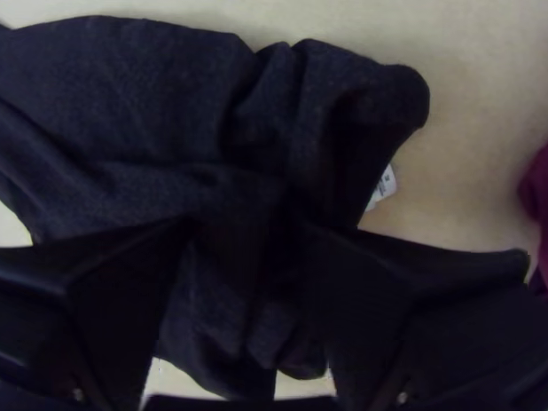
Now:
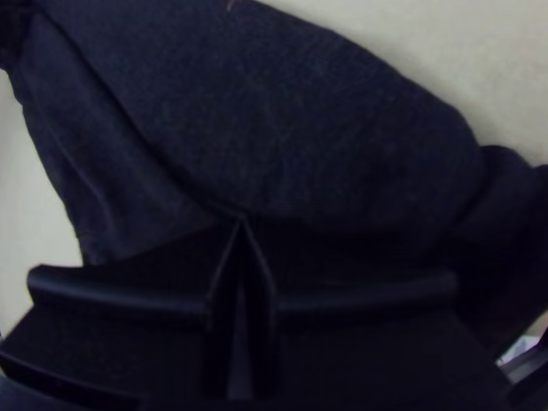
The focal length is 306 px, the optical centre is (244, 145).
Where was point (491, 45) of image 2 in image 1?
out of view
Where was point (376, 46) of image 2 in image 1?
[80, 15]
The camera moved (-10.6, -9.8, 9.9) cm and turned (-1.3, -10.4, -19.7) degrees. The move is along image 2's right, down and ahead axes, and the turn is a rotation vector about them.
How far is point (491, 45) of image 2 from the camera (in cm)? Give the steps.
Same point in image 1: out of view, so can't triangulate
Estimated depth ≈ 9.0 cm
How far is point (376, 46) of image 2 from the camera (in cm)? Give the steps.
Same point in image 1: (80, 15)
Lens distortion: too large to triangulate
Estimated depth ≈ 11.5 cm
